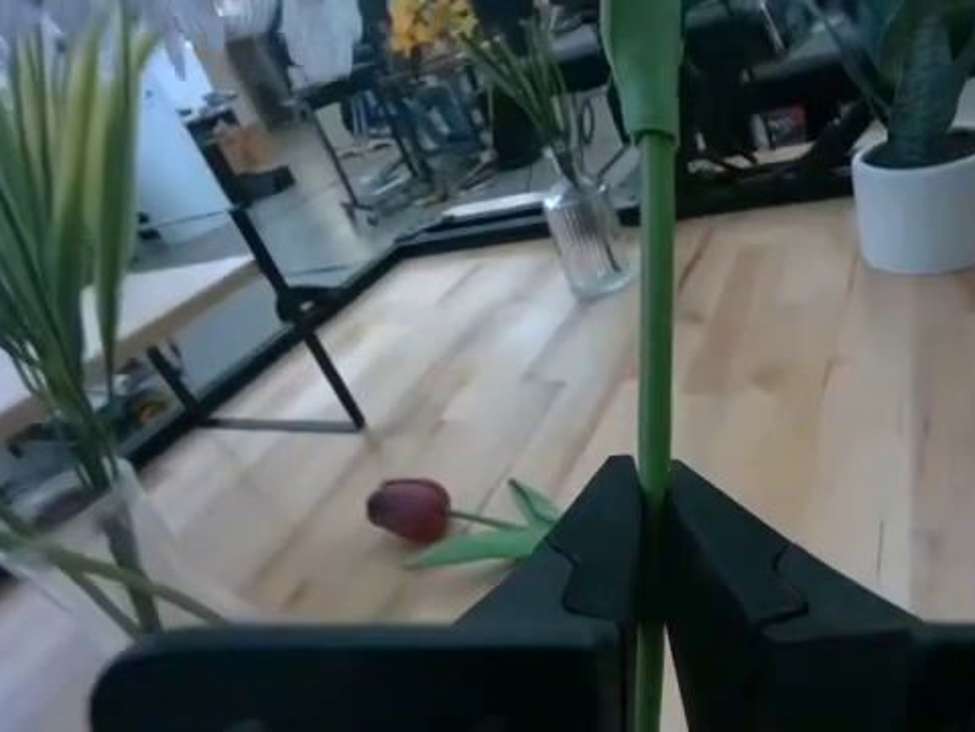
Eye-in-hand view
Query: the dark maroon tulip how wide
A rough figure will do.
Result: Side to side, the width of the dark maroon tulip is about 2 inches.
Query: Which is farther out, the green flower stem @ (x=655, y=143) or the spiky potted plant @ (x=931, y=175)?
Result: Between the green flower stem @ (x=655, y=143) and the spiky potted plant @ (x=931, y=175), the more distant from the lens is the spiky potted plant.
